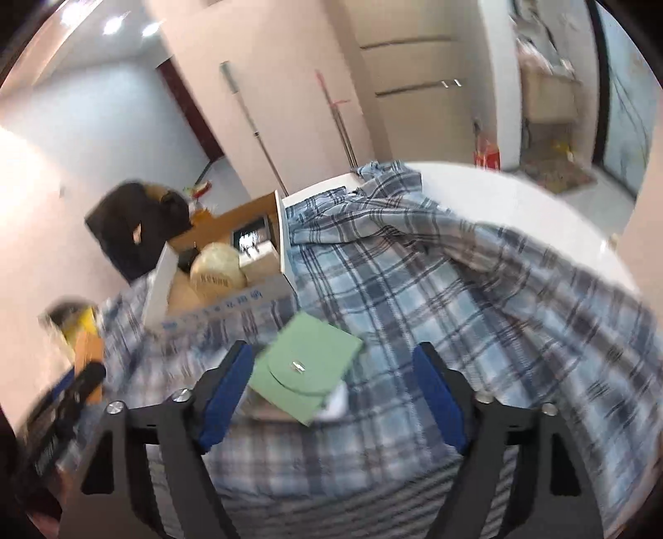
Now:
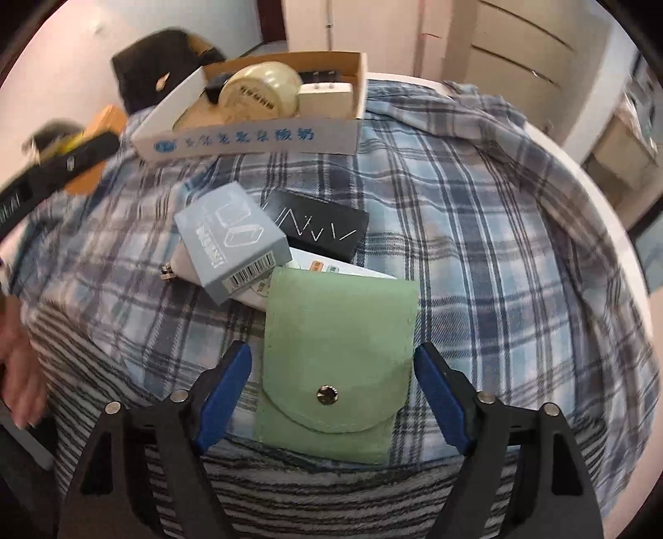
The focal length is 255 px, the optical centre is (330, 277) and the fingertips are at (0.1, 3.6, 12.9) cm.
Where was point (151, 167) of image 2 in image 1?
[164, 339]
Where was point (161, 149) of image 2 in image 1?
[167, 327]
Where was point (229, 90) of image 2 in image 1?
[195, 280]
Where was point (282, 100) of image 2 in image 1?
[231, 277]
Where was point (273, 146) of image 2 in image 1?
[240, 307]
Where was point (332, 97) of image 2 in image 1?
[262, 259]
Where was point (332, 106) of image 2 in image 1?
[265, 265]
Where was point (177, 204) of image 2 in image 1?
[195, 367]
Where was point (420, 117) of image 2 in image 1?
[333, 231]
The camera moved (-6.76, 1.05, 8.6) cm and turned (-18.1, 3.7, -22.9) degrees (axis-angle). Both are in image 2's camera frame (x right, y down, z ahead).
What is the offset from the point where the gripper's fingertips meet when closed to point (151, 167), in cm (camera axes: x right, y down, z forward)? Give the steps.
Match in image 1: (164, 339)
Lens distortion: too large to triangulate
Depth: about 20.9 cm
Right of the camera: about -19.6 cm
Down from the camera: about -12.0 cm
Offset = (right, down, depth) - fingertips = (-19.6, -12.0, 20.9) - (0.1, 3.6, 12.9) = (-19.7, -15.6, 8.0) cm
Between the fingers? no
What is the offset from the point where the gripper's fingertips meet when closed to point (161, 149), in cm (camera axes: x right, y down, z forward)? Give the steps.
Match in image 1: (167, 327)
Lens distortion: too large to triangulate
Depth: about 19.5 cm
Right of the camera: about -17.3 cm
Down from the camera: about -13.0 cm
Offset = (right, down, depth) - fingertips = (-17.3, -13.0, 19.5) - (0.1, 3.6, 12.9) = (-17.4, -16.6, 6.6) cm
Between the fingers? no
